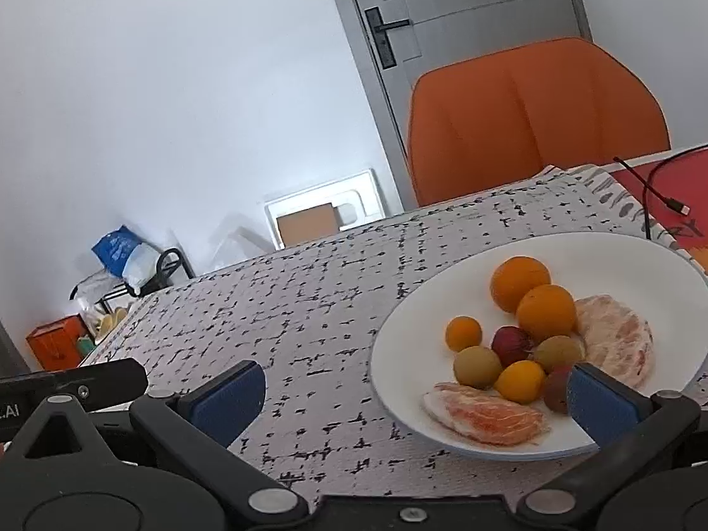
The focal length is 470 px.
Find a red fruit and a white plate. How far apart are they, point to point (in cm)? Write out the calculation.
Red fruit: at (514, 347), depth ≈ 26.6 cm
White plate: at (658, 283), depth ≈ 26.5 cm
Difference in the image plane ≈ 10.0 cm
Depth difference = 26.6 − 26.5 = 0.1 cm
Straight-line distance = √(difference in the image plane² + depth difference²) = √(10.0² + 0.1²) = 10.0 cm
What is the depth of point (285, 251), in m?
0.618
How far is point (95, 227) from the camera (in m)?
1.871
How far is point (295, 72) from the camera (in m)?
1.636
